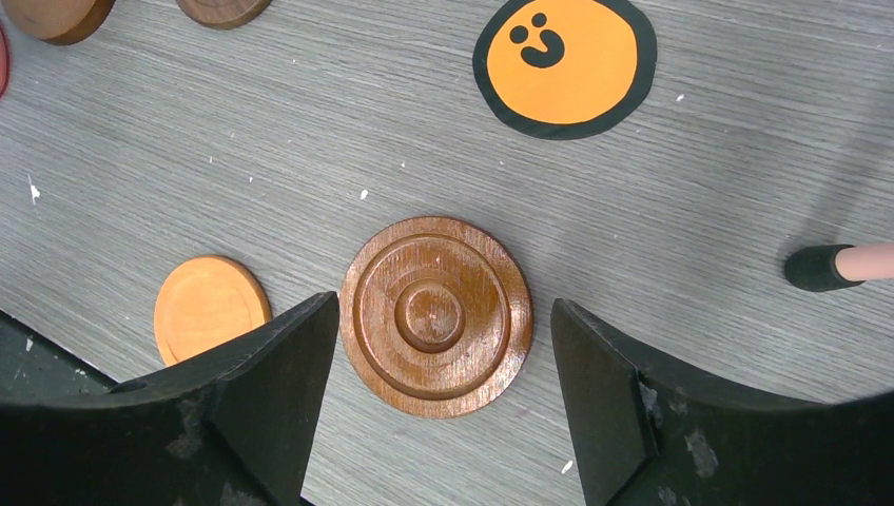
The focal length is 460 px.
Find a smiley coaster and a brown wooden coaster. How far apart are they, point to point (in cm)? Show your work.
Smiley coaster: at (566, 52), depth ≈ 23.2 cm
Brown wooden coaster: at (435, 295), depth ≈ 24.8 cm
Difference across the image ≈ 14.3 cm
Depth difference = 24.8 − 23.2 = 1.6 cm
Distance = √(difference across the image² + depth difference²) = √(14.3² + 1.6²) = 14.4 cm
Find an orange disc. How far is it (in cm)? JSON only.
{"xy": [212, 306], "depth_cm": 29.1}
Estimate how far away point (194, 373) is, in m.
0.083
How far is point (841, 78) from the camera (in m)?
0.201
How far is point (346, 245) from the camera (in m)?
0.271
